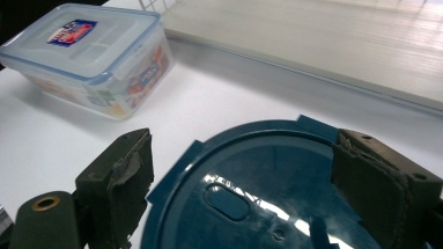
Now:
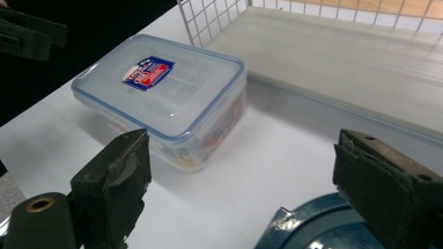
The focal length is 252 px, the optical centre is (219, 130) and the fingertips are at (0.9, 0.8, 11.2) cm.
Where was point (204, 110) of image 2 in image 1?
[121, 54]
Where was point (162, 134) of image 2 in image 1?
[82, 77]
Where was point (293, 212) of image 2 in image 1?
[205, 143]
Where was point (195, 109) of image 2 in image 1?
[113, 55]
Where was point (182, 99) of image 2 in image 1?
[102, 49]
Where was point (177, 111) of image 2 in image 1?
[97, 59]
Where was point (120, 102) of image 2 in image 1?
[45, 58]
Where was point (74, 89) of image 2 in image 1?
out of view
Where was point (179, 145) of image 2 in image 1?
[100, 86]
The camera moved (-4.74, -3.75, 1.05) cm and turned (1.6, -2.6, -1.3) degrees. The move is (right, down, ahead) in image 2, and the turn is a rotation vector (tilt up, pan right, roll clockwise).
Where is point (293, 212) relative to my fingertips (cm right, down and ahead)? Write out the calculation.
Match in image 1: (205, 143)
Lens distortion: small
Without the rotation = (205, 143) rotated by (-1.6, 2.6, 1.3) degrees = (216, 150)
Parallax in x = 216 - 293 = -77 px
Pixels from centre = 216 - 219 = -3 px
Depth = (focal length · move right - pixels from centre · move ahead) / parallax = (252 · (-4.74) - (-3) · 1.05) / (-77) = (-1194.48 - (-3.15)) / (-77) = -1191.33 / (-77) = 15.5 cm
Right of the camera = (x - centre x) · depth / focal length = (293 - 219) · 15.5 / 252 = 4.6 cm
Down from the camera = (y - centre y) · depth / focal length = (212 - 130) · 15.5 / 252 = 5.0 cm
From the fingertips = (right, down, depth) - fingertips = (4.6, 5.0, 15.5) - (0.9, 0.8, 11.2) = (3.7, 4.2, 4.3) cm
Is that point where the fingertips would close? no
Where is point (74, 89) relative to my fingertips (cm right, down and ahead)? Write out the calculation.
Match in image 1: out of view, so can't triangulate
Depth ≈ 29.2 cm
Right of the camera ≈ -17.0 cm
Down from the camera ≈ -4.7 cm
From the fingertips = (right, down, depth) - fingertips = (-17.0, -4.7, 29.2) - (0.9, 0.8, 11.2) = (-17.9, -5.5, 18.0) cm
Is that point where the fingertips would close? no
